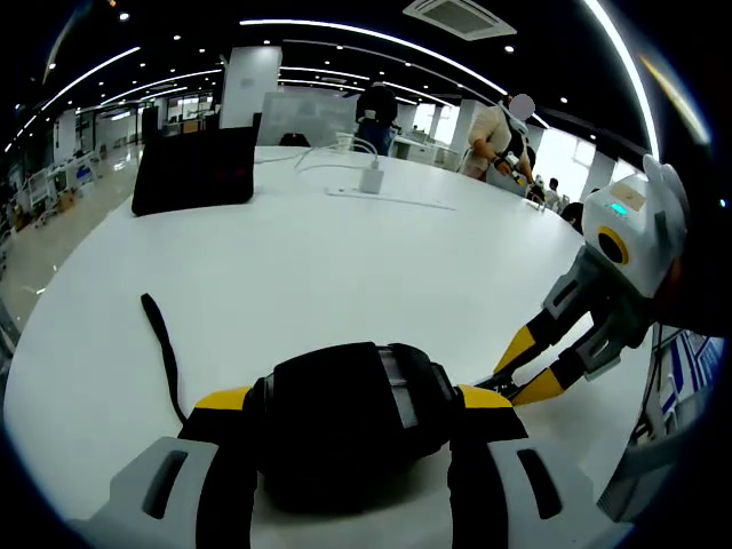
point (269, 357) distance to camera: 165 mm
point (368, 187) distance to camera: 477 mm
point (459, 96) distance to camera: 4781 mm
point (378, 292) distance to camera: 248 mm
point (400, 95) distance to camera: 5239 mm
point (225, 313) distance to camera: 186 mm
